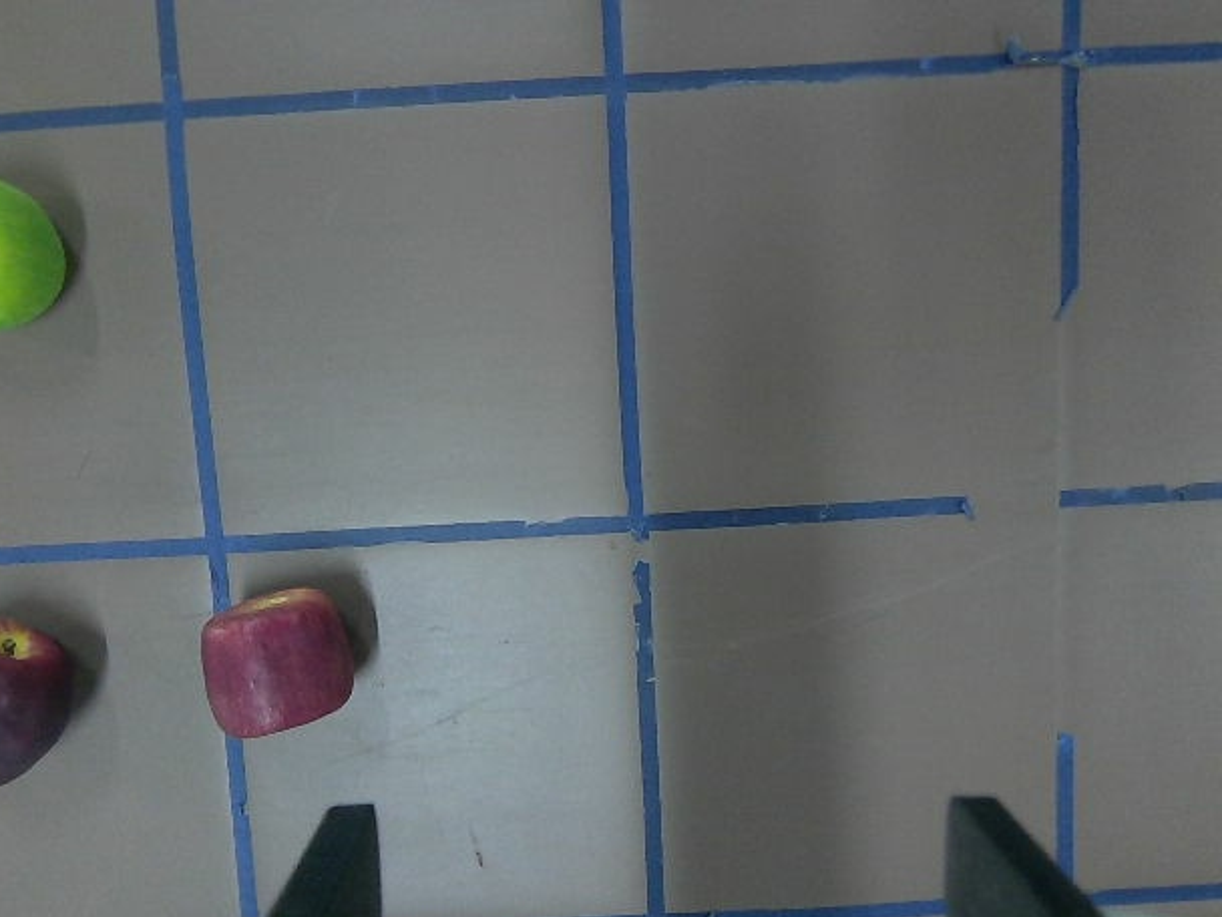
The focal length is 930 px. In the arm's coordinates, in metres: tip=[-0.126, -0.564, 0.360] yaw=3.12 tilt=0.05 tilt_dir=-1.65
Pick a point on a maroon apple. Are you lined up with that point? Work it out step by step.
Maroon apple: at (1, 696)
Spot straight below the gripper: (610, 547)
Offset right in the image ≈ -0.316 m
Offset up in the image ≈ -0.064 m
Image right, in the arm's axes = (cos(yaw), sin(yaw)) = (cos(3.12), sin(3.12)) = (-1.000, 0.022)
Image up, in the arm's axes = (-sin(yaw), cos(yaw)) = (-0.022, -1.000)
Move = offset right × image right + offset up × image up = -0.316 × (-1.000, 0.022) + (-0.064) × (-0.022, -1.000) = (0.317, 0.057) m
Goal = tip + move = (-0.126, -0.564) + (0.317, 0.057) = (0.191, -0.507) m
Length of the move = √(0.317² + 0.057²) = 0.322 m
Lined up (within 0.02 m)? 0.322 ≥ 0.02, so no
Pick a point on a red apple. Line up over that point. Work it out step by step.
Red apple: at (280, 660)
Spot straight below the gripper: (610, 547)
Offset right in the image ≈ -0.168 m
Offset up in the image ≈ -0.046 m
Image right, in the arm's axes = (cos(yaw), sin(yaw)) = (cos(3.12), sin(3.12)) = (-1.000, 0.022)
Image up, in the arm's axes = (-sin(yaw), cos(yaw)) = (-0.022, -1.000)
Move = offset right × image right + offset up × image up = -0.168 × (-1.000, 0.022) + (-0.046) × (-0.022, -1.000) = (0.169, 0.042) m
Goal = tip + move = (-0.126, -0.564) + (0.169, 0.042) = (0.043, -0.522) m
Length of the move = √(0.169² + 0.042²) = 0.174 m
Lined up to begin with (within 0.02 m)? 0.174 ≥ 0.02, so no
